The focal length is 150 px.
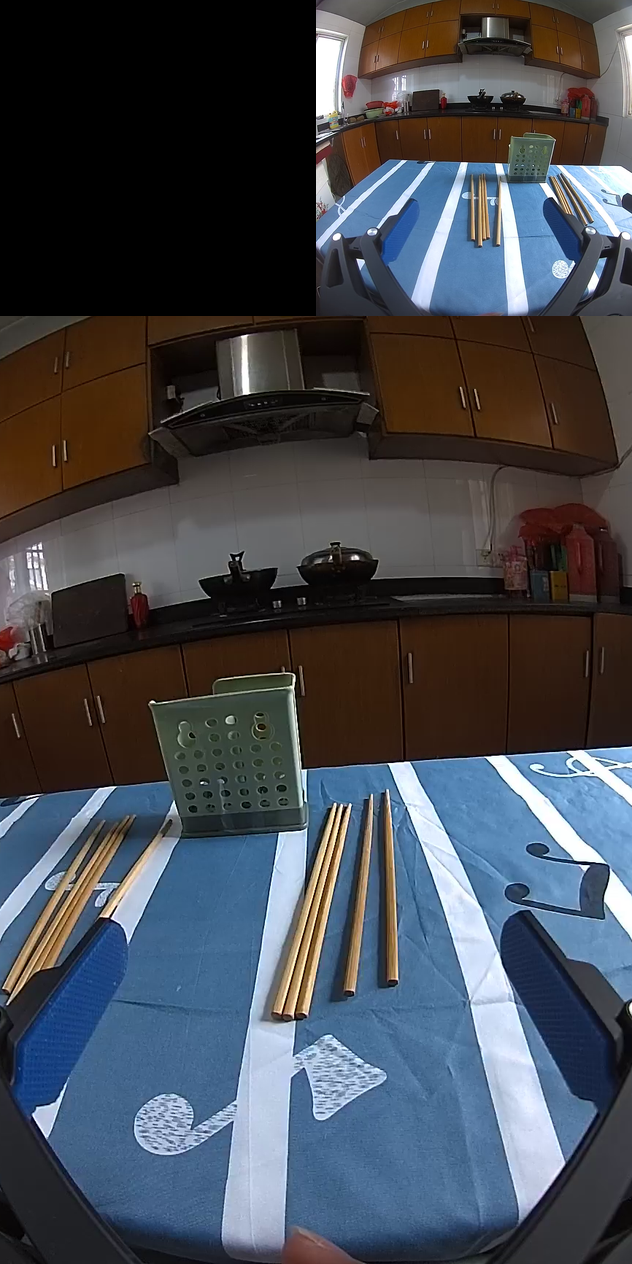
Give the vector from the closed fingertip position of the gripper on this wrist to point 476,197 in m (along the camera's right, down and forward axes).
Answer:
(-0.002, 0.063, 0.229)

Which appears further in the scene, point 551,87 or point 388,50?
point 551,87

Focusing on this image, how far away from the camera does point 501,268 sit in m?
0.177

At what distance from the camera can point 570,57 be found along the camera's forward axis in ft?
4.197

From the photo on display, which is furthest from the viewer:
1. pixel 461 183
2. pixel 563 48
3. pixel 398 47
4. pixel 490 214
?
pixel 398 47

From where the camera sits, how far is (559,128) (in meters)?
1.436

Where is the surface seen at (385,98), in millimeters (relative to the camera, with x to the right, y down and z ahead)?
(-1426, -955, 1958)

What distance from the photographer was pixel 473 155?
5.267 feet

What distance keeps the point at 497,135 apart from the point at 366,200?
1.357 m

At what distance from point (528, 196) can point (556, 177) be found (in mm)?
170

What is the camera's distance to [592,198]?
1.025 ft

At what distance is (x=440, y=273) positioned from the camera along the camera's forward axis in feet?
0.553

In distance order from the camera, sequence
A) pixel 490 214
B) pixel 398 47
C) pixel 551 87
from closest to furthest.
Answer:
pixel 490 214 → pixel 398 47 → pixel 551 87

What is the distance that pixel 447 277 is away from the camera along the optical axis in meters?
0.163

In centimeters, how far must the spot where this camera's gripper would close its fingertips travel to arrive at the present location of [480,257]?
14.2

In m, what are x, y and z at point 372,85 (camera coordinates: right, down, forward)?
(-1.742, -1.218, 1.882)

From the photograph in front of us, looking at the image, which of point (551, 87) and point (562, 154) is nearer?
point (562, 154)

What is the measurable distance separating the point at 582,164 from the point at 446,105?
197.7 cm

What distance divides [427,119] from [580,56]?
83.29 inches

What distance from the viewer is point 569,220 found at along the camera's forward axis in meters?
0.074

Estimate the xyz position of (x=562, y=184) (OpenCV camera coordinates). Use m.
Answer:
(0.275, 0.083, 0.403)

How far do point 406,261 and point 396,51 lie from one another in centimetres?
215.6

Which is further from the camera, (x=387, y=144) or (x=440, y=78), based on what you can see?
(x=440, y=78)

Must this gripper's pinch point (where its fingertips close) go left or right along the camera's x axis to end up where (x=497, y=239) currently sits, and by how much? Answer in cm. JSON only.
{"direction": "right", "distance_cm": 3.3}

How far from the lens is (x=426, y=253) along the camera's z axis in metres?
0.203

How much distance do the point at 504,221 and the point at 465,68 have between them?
6.620 feet

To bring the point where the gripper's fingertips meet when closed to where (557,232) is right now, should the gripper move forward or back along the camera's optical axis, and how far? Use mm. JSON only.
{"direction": "back", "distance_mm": 48}
